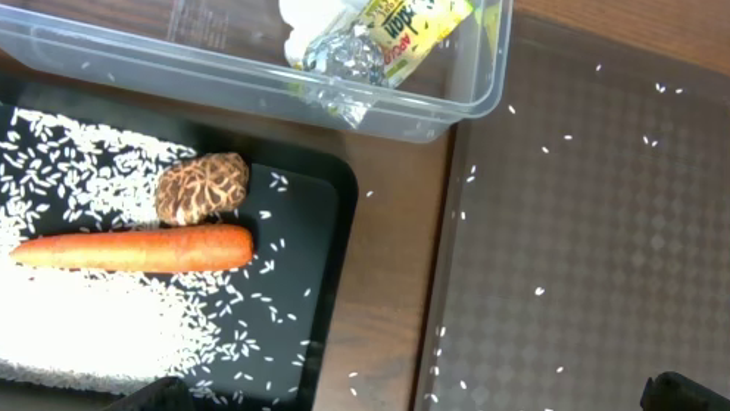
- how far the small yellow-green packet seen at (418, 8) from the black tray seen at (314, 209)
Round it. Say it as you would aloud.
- sixteen centimetres
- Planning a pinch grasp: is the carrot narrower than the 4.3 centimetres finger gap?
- yes
